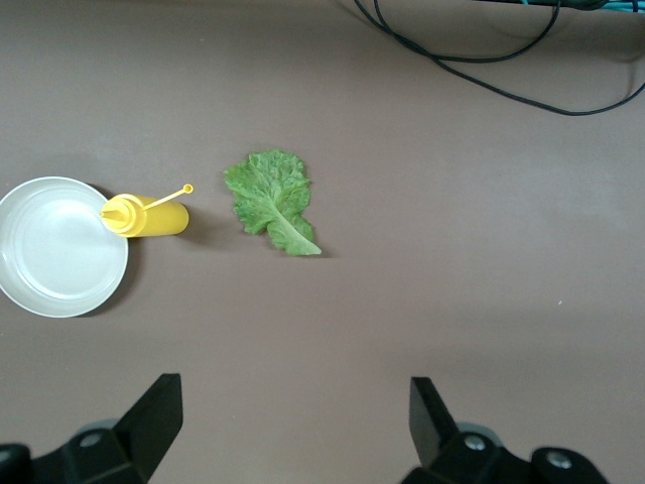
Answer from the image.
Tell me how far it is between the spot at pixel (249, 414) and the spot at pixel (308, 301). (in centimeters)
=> Just about 19.2 centimeters.
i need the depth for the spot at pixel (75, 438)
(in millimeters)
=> 105 millimeters, roughly.
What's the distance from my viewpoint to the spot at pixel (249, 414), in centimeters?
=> About 57.7 centimeters.
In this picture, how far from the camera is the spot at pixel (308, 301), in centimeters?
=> I'd estimate 56.8 centimeters.
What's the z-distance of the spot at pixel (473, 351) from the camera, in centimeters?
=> Approximately 57.1 centimeters.
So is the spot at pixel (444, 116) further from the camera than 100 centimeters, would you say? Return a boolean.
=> false
